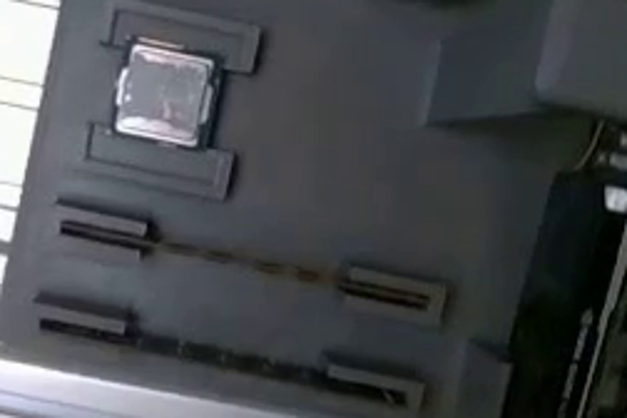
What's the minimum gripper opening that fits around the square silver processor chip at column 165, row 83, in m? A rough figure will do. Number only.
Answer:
0.04
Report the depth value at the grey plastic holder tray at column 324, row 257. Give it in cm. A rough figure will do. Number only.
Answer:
37
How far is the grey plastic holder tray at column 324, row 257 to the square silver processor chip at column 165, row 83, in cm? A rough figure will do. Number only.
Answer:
9
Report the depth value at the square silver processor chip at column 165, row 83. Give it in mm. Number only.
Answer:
356
